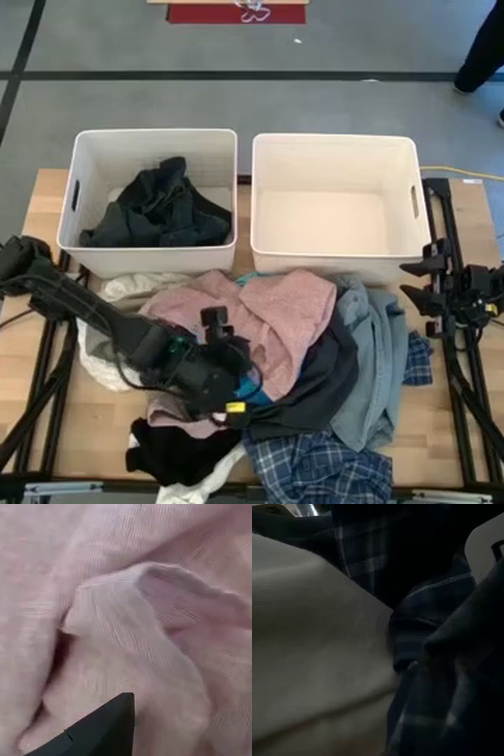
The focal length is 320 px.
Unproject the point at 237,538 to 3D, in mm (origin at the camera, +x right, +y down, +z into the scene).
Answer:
(46, -38, 132)

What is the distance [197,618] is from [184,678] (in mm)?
27

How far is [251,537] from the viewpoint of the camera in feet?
0.427

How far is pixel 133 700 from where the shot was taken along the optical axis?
10.8 cm

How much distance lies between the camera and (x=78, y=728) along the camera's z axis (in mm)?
78

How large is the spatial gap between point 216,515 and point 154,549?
28 mm

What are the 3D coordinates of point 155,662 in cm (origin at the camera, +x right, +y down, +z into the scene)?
(1.0, 1.1, 11.1)

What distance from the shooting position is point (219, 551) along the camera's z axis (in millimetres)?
136

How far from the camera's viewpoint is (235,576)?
0.133 meters

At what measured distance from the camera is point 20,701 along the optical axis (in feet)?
0.520

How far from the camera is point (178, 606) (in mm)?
122

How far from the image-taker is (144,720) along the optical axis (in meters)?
0.114

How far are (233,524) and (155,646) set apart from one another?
62 millimetres

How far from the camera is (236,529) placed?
0.131 m

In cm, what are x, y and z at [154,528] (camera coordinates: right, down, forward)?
(1.2, -4.1, 13.3)

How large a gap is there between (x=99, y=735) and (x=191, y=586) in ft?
0.220
